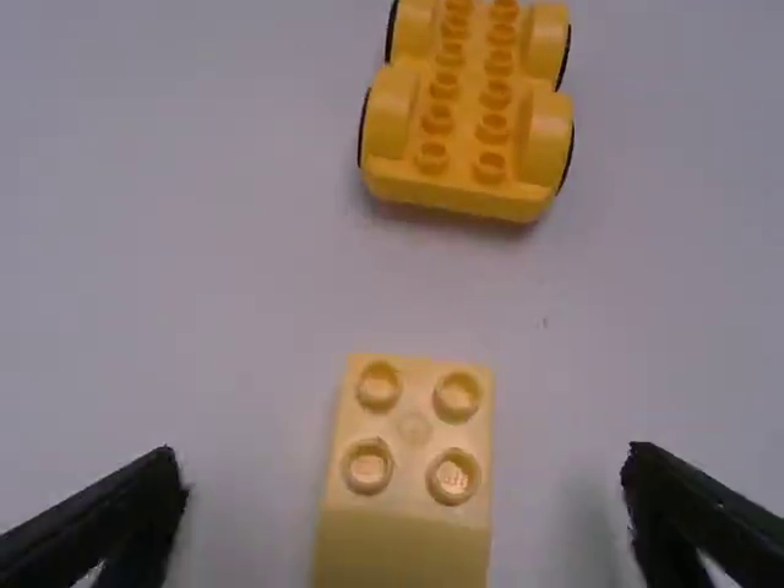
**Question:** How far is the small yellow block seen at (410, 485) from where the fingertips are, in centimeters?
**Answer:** ~0.8cm

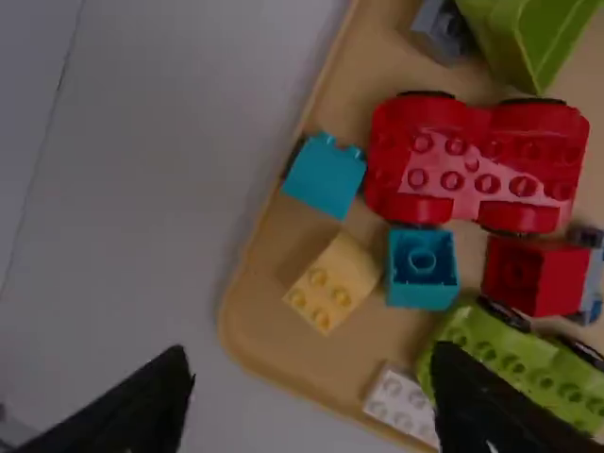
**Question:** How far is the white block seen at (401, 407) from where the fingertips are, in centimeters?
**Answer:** ~14.9cm

